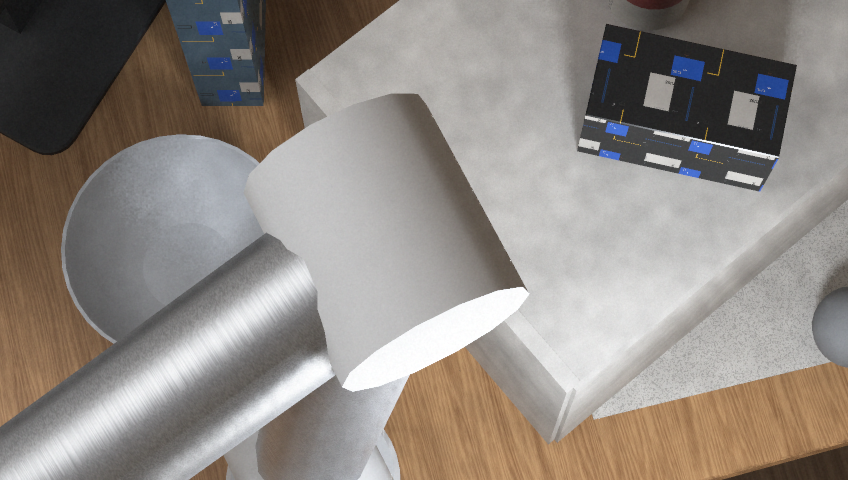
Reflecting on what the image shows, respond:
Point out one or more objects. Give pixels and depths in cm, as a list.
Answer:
- box (687, 108): 130.0 cm

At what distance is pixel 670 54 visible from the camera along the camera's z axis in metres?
1.311

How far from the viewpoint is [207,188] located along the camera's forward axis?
5.167ft

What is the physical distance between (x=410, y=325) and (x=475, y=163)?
1.597 ft

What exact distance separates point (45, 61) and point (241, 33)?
24.2cm

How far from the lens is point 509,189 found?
1367 mm

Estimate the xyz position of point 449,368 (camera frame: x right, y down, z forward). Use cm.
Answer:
(2.1, 10.5, 155.0)

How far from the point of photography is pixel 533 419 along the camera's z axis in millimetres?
1511

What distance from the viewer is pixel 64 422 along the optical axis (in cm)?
95.1

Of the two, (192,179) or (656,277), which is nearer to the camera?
(656,277)

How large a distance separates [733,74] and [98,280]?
1.826 feet

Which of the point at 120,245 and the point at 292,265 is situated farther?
the point at 120,245

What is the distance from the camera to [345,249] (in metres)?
0.913

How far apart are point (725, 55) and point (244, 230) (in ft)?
1.511

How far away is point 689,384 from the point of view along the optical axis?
1545 mm

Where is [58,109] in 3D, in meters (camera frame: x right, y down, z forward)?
(-0.310, -0.111, 1.602)

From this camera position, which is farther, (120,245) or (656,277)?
(120,245)

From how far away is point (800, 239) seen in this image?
1.578 metres
